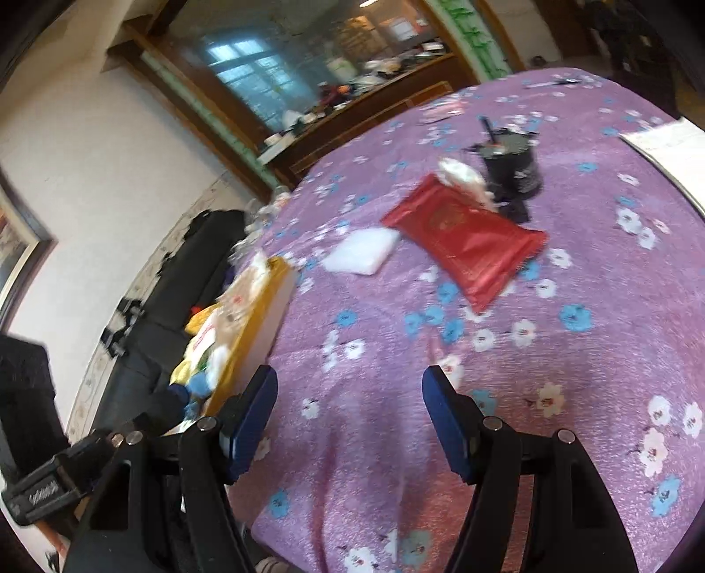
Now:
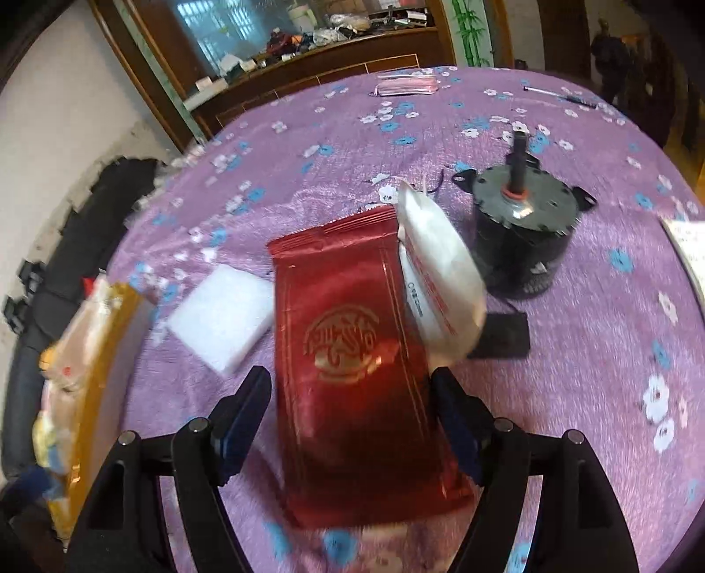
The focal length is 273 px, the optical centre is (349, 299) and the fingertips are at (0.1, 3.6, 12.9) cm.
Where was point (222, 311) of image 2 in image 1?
[364, 245]
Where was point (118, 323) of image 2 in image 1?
[275, 279]
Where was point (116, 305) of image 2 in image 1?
[273, 268]
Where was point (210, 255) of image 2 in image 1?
[343, 230]
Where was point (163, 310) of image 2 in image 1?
[307, 274]
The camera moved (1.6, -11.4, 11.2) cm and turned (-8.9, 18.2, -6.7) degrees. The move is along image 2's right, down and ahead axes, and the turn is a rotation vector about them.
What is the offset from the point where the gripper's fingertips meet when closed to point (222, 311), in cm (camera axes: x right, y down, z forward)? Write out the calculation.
Match in image 1: (364, 245)
Lens distortion: small
With the camera's turn undone = (364, 245) rotated by (8.9, -18.2, 6.7) degrees = (284, 193)
Parallax in y = 193 - 311 = -118 px
Pixels from centre = 193 - 299 = -106 px
Depth = (focal length × move down - pixels from centre × move ahead) / parallax = (273 × (-11.4) - (-106) × 11.2) / (-118) = (-3112.2 - (-1187.2)) / (-118) = -1925 / (-118) = 16.3 cm
Right of the camera ≈ -8.2 cm
Down from the camera ≈ 0.8 cm
From the fingertips = (right, down, depth) - fingertips = (-8.2, 0.8, 16.3) - (0.1, 3.6, 12.9) = (-8.3, -2.8, 3.4) cm
Would closing now pinch that exact spot? no
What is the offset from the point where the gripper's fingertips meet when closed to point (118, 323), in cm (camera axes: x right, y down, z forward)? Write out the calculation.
Match in image 1: (275, 279)
Lens distortion: too large to triangulate
Depth ≈ 17.7 cm
Right of the camera ≈ -20.5 cm
Down from the camera ≈ 2.2 cm
From the fingertips = (right, down, depth) - fingertips = (-20.5, 2.2, 17.7) - (0.1, 3.6, 12.9) = (-20.6, -1.4, 4.8) cm
Would closing now pinch that exact spot? no
